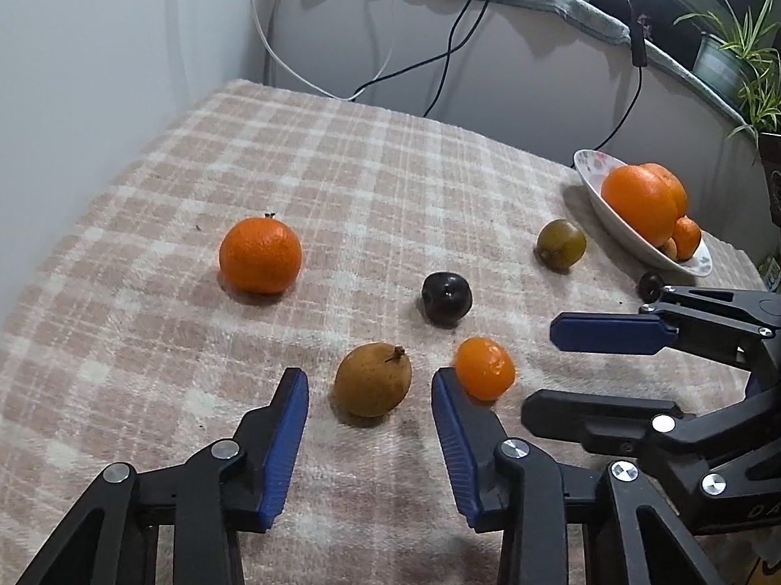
Teleop here, how wide is the green-brown fruit located at <372, 381> so I can set the jaws, in inches? Roughly is fine.
Answer: 1in
What's the distance to the white bowl from the camera position, in inches? Roughly is fine.
Answer: 13in
Straight-line distance, the plaid cloth located at <124, 353> to the green-brown fruit located at <372, 381>, in inches? Roughly is fine.
Answer: 4in
